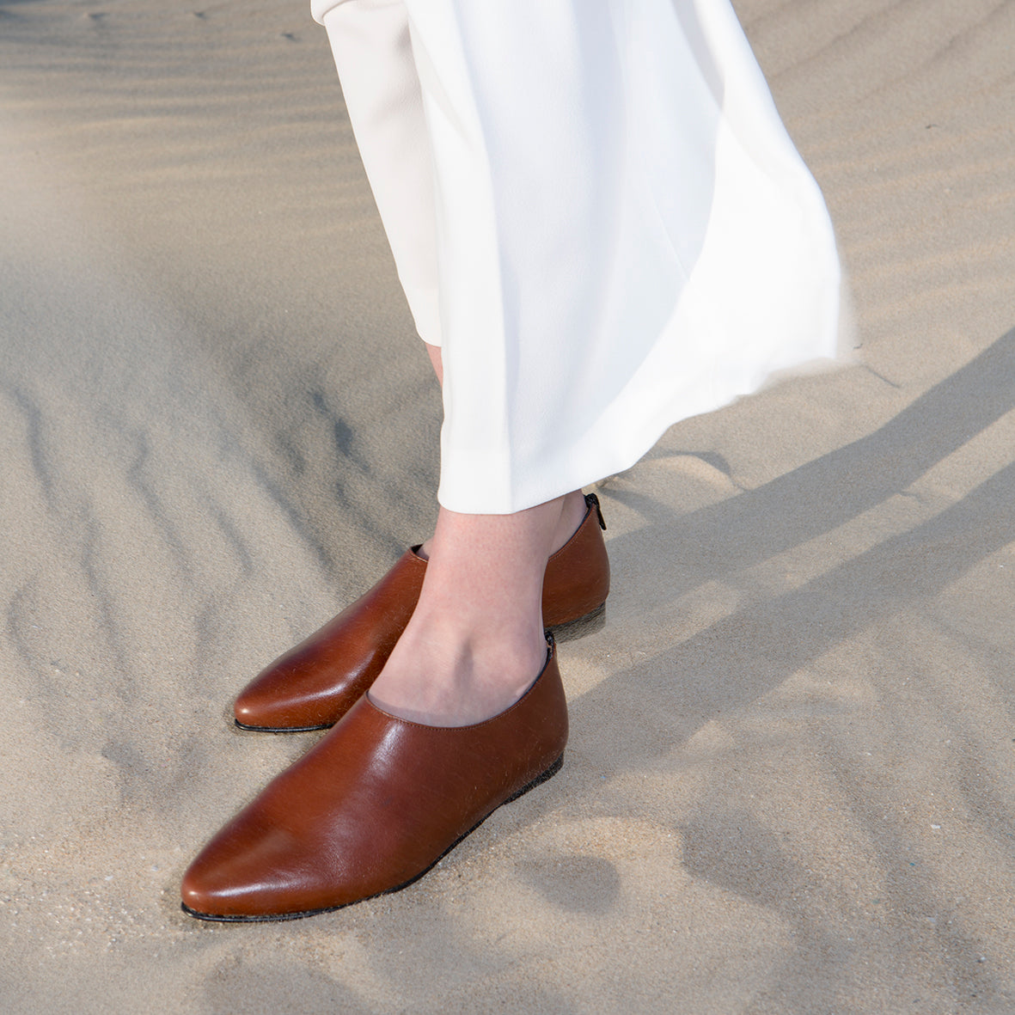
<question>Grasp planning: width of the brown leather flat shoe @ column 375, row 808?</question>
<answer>3.7 inches.</answer>
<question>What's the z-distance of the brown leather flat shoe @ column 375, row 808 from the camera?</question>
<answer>34.3 inches.</answer>
